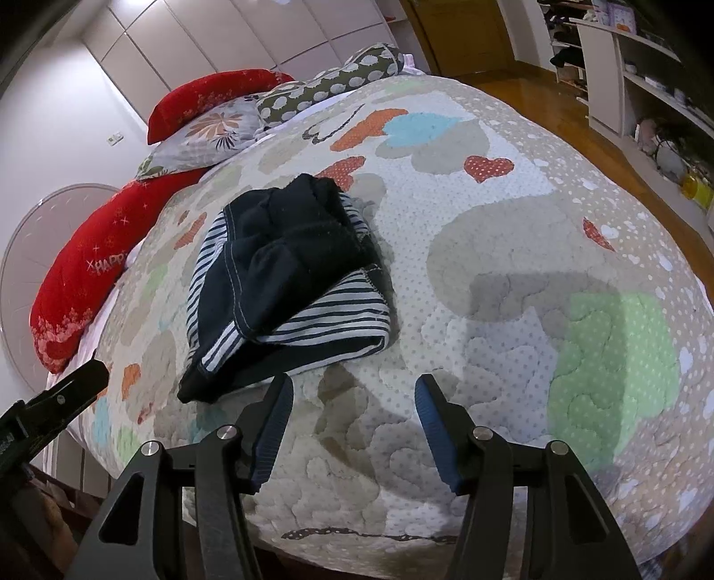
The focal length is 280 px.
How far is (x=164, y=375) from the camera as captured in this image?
229 mm

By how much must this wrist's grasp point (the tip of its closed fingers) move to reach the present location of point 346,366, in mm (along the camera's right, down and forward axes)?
(-5, -4, 17)

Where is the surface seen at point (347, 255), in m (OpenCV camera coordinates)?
(-0.003, -0.028, 0.147)

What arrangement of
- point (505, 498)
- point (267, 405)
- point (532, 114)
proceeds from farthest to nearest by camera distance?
point (532, 114) > point (267, 405) > point (505, 498)

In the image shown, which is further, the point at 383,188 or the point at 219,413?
the point at 383,188

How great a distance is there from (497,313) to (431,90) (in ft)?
1.356

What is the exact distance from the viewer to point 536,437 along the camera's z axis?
92mm

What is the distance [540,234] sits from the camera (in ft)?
0.457

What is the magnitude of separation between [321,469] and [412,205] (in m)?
0.190

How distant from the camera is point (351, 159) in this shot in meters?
0.286

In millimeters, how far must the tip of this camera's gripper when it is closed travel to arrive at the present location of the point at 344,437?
29

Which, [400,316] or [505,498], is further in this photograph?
[400,316]

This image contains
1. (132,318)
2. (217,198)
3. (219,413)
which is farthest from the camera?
(217,198)

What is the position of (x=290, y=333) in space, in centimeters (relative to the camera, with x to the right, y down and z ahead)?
(-3.3, 1.4, 14.3)

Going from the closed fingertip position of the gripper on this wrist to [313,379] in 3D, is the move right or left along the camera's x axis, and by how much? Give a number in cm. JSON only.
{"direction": "left", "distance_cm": 2.4}

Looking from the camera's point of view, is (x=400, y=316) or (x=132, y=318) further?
(x=132, y=318)

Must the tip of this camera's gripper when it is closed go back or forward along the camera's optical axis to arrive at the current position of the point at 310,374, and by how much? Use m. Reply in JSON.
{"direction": "forward", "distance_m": 0.023}

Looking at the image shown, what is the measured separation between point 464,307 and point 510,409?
2.32 inches

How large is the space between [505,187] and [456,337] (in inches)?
5.16

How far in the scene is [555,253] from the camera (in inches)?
5.02

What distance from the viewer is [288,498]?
0.123 m

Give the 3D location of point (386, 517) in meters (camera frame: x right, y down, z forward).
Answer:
(0.016, 0.102, 0.103)

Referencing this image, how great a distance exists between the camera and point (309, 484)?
0.401 feet

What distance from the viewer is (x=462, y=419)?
8.1 cm

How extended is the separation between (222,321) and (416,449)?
126mm

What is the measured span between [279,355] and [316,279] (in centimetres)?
4.8

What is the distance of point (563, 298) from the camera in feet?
0.371
